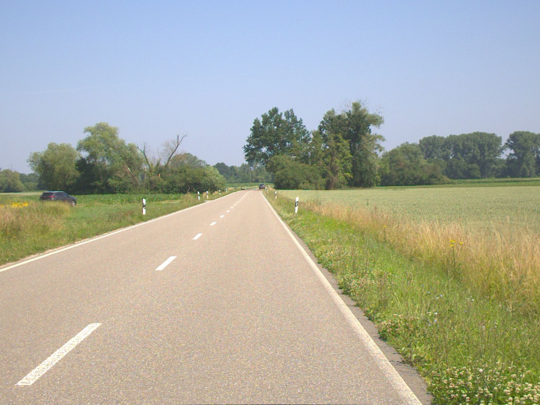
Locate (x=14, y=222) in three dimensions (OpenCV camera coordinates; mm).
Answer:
(-7370, 574, 33367)

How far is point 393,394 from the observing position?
8529 millimetres

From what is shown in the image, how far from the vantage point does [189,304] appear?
14.7 meters

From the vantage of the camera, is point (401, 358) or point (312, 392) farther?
point (401, 358)

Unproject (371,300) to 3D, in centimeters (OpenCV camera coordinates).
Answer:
(128, 122, 1461)

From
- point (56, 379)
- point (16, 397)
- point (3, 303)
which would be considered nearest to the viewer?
point (16, 397)

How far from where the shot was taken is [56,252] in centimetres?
2582

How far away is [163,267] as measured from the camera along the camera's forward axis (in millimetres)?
21079

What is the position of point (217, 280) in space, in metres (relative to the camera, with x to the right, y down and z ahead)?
(-0.83, 1.23, 18.30)

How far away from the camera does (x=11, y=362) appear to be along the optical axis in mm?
10045

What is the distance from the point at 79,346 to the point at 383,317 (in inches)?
146

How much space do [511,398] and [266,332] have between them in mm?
5177

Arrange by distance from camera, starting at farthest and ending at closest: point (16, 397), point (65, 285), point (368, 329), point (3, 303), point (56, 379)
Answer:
point (65, 285)
point (3, 303)
point (368, 329)
point (56, 379)
point (16, 397)

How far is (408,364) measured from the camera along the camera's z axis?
32.5ft

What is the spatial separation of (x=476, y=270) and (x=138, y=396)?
11.1 metres

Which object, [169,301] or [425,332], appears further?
[169,301]

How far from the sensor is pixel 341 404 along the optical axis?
805cm

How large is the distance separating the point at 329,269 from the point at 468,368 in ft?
38.6

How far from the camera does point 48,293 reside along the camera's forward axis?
53.5 feet

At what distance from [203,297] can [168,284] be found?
6.77ft

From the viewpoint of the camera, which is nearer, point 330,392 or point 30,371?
point 330,392

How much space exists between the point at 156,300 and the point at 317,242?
587 inches

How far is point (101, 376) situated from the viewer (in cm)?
917
